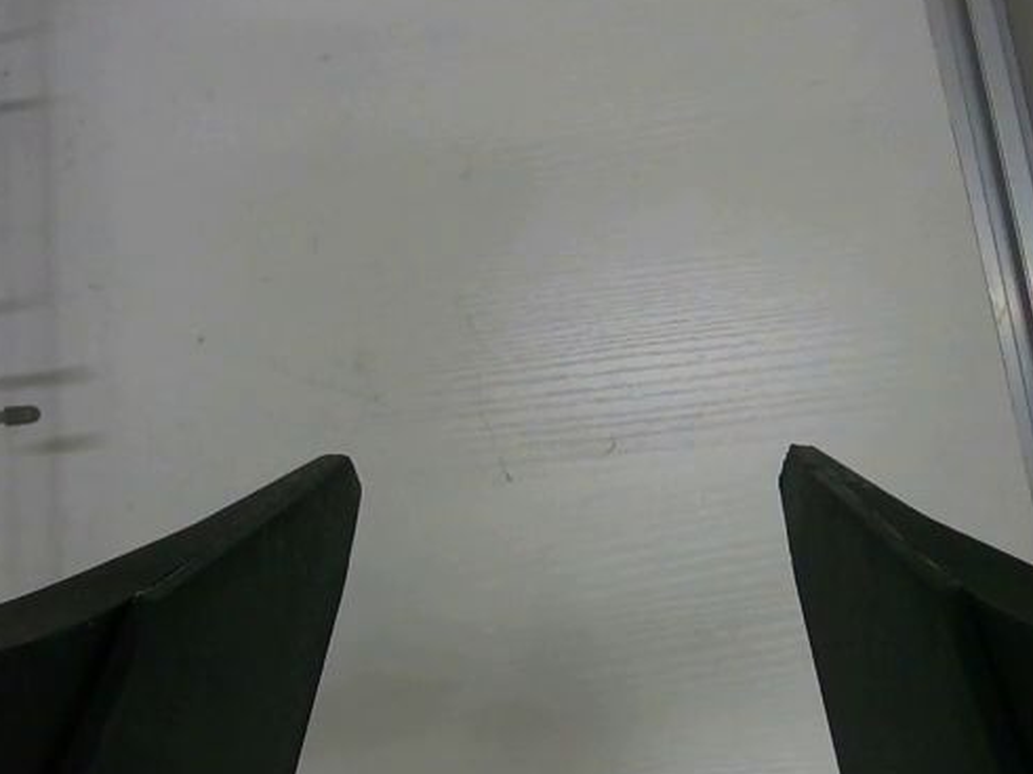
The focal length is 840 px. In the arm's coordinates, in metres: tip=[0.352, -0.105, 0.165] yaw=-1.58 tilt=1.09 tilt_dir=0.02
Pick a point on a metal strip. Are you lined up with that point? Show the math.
Metal strip: at (987, 112)
Going straight down, the gripper lands at: (603, 506)
Gap right in the picture: about 0.154 m
Gap up in the picture: about 0.152 m
Picture right, in the arm's axes = (cos(yaw), sin(yaw)) = (cos(-1.58), sin(-1.58)) = (-0.009, -1.000)
Picture up, in the arm's axes = (-sin(yaw), cos(yaw)) = (1.000, -0.009)
Move = gap right * picture right + gap up * picture up = 0.154 * (-0.009, -1.000) + 0.152 * (1.000, -0.009) = (0.151, -0.155) m
Goal = tip + move = (0.352, -0.105) + (0.151, -0.155) = (0.503, -0.260) m
Distance to move = sqrt(0.151^2 + (-0.155)^2) = 0.216 m
Lined up (within 0.02 m)? 0.216 >= 0.02, so no
